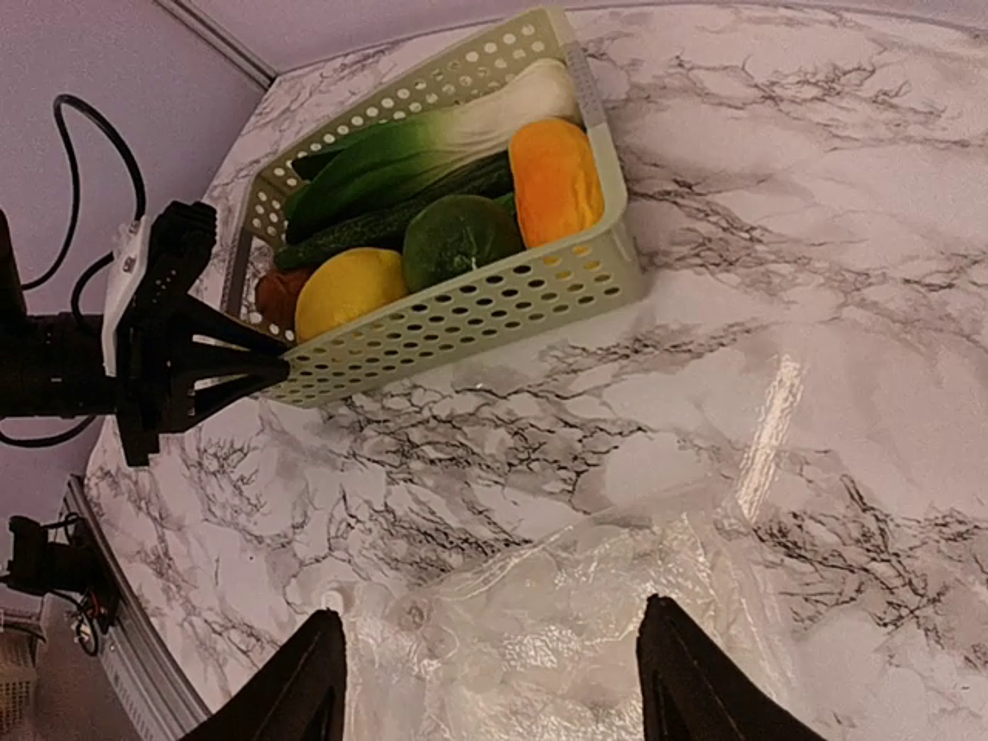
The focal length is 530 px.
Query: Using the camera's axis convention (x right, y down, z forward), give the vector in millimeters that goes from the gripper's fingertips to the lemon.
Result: (-72, -101, 207)
